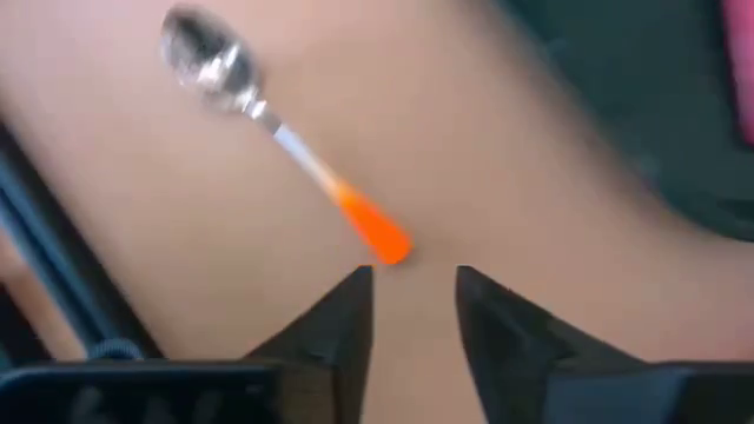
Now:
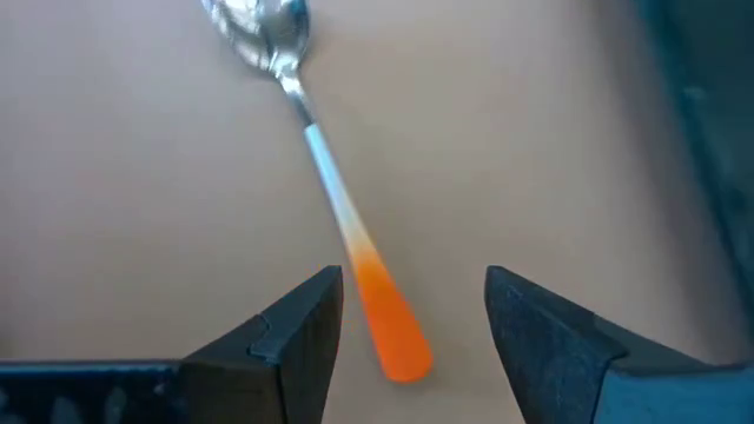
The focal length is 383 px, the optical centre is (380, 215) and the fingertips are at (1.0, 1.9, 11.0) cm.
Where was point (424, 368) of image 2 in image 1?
[408, 249]
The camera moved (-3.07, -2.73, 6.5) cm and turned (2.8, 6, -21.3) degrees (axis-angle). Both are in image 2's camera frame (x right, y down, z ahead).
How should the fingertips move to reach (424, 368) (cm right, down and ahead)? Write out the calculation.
Match in image 1: (408, 249)
Lens distortion: small
Without the rotation = (408, 249) rotated by (-2.8, -6, 21.3) degrees = (351, 268)
Disparity in y = 268 − 368 = -100 px
Pixels from centre = 268 − 215 = 53 px
Depth = (focal length × move down − pixels from centre × move ahead) / disparity = (383 × (-2.73) − 53 × 6.5) / (-100) = (-1045.59 − 344.5) / (-100) = -1390.09 / (-100) = 13.9 cm
Right of the camera = (x − centre x) × depth / focal length = (424 − 380) × 13.9 / 383 = 1.6 cm
Down from the camera = (y − centre y) × depth / focal length = (368 − 215) × 13.9 / 383 = 5.6 cm
From the fingertips = (right, down, depth) − fingertips = (1.6, 5.6, 13.9) − (1.0, 1.9, 11.0) = (0.6, 3.7, 2.9) cm
Is that point where the fingertips would close? no
